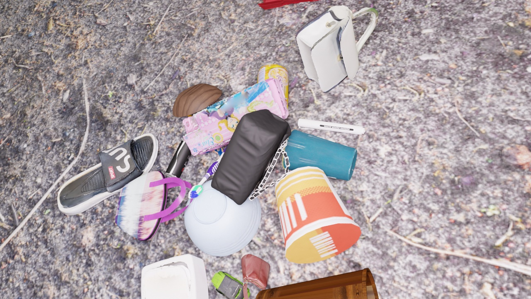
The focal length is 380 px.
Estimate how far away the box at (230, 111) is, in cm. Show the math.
Edges: (184, 140), (284, 95)
Actual size ≈ 21.5 cm
Size in the image = √((284 − 184)² + (140 − 95)²) = 110 px
Distance from the camera = focal length × actual size ÷ size in the image = 380 × 21.5 ÷ 110 = 74.3 cm
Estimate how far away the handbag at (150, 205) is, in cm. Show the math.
Edges: (122, 230), (185, 180)
Actual size ≈ 15.3 cm
Size in the image = √((185 − 122)² + (230 − 180)²) = 80 px
Distance from the camera = focal length × actual size ÷ size in the image = 380 × 15.3 ÷ 80 = 72.7 cm
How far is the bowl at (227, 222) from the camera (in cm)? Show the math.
Edges: (187, 206), (256, 234)
Actual size ≈ 13.6 cm
Size in the image = √((256 − 187)² + (234 − 206)²) = 74 px
Distance from the camera = focal length × actual size ÷ size in the image = 380 × 13.6 ÷ 74 = 69.8 cm
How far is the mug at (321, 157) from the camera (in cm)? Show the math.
Edges: (285, 147), (354, 168)
Actual size ≈ 13.1 cm
Size in the image = √((354 − 285)² + (168 − 147)²) = 72 px
Distance from the camera = focal length × actual size ÷ size in the image = 380 × 13.1 ÷ 72 = 69.1 cm
